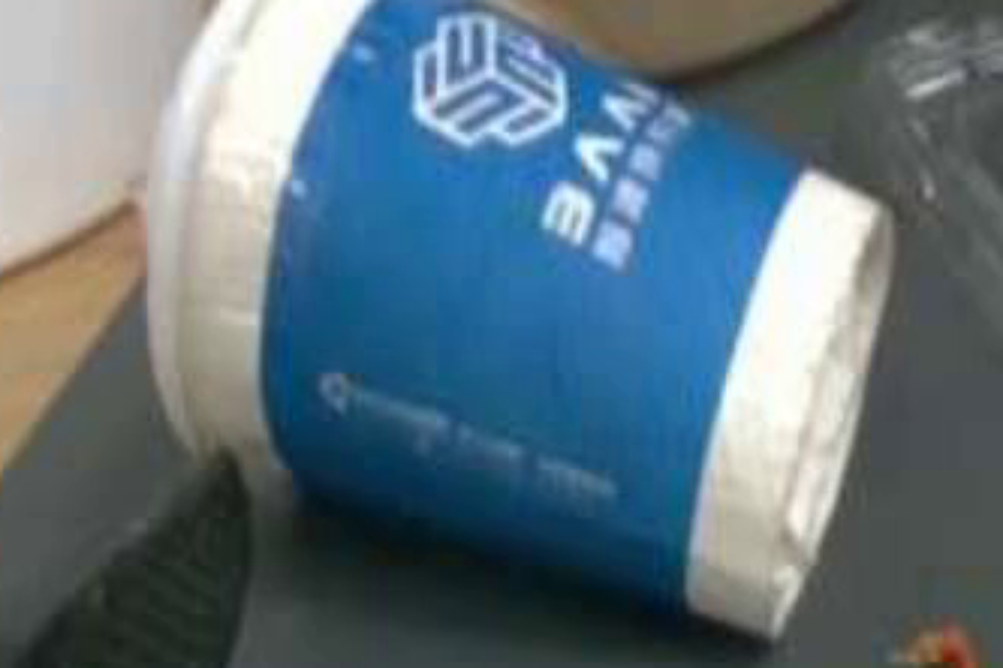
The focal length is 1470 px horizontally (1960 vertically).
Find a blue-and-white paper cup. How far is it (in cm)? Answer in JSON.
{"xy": [471, 281], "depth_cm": 24.8}
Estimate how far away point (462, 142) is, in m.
0.254
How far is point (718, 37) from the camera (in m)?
0.460
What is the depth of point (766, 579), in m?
0.244
